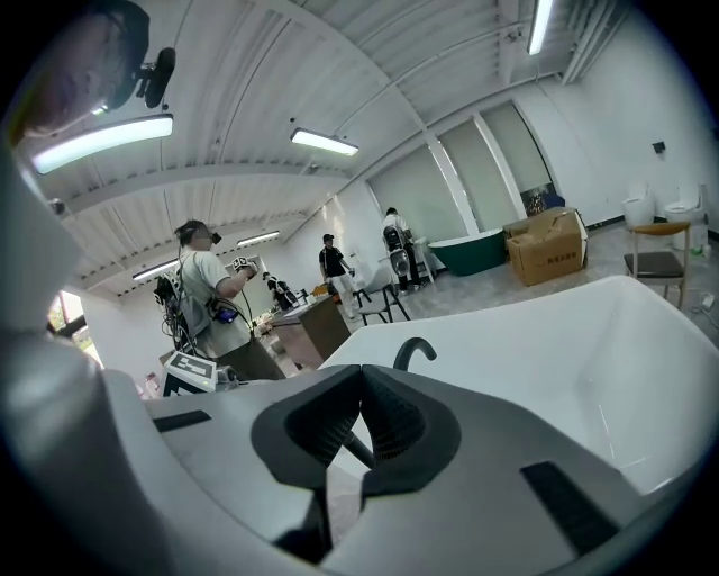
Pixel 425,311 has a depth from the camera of 218 cm.
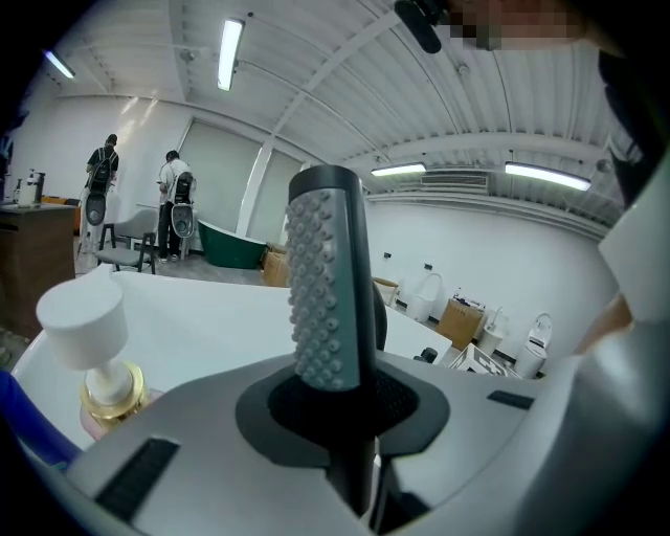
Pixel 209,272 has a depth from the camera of 191 cm.
